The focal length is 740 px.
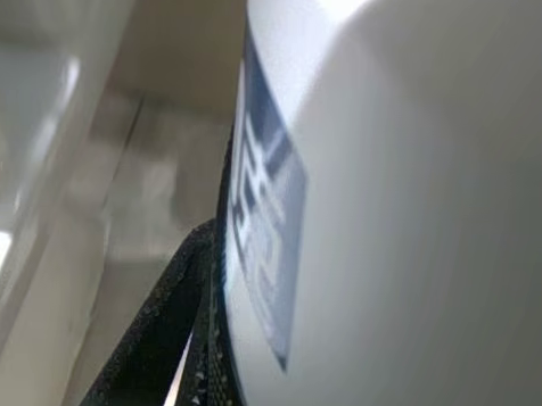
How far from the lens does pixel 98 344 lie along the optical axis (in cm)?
73.9

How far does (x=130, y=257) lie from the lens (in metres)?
0.797

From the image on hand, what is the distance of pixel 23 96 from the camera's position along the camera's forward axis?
350 millimetres

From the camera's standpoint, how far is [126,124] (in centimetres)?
86.7

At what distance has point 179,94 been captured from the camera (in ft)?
2.748

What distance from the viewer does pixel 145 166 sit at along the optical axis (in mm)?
844
